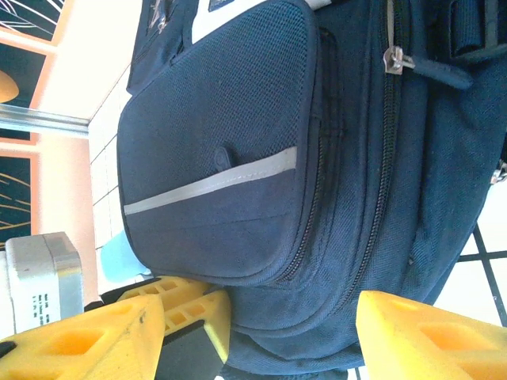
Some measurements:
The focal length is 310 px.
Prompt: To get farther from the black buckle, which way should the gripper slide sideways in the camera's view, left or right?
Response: Left

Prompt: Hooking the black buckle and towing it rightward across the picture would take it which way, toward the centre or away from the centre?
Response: Away from the centre

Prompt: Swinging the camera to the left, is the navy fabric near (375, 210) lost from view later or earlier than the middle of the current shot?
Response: Earlier

